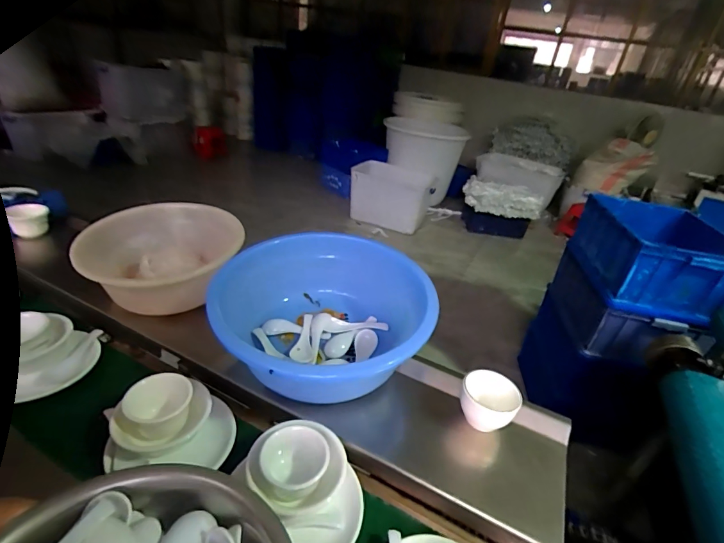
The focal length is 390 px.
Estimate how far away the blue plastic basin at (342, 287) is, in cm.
60.3
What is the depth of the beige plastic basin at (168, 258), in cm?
71.7
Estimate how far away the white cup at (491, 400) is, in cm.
54.5
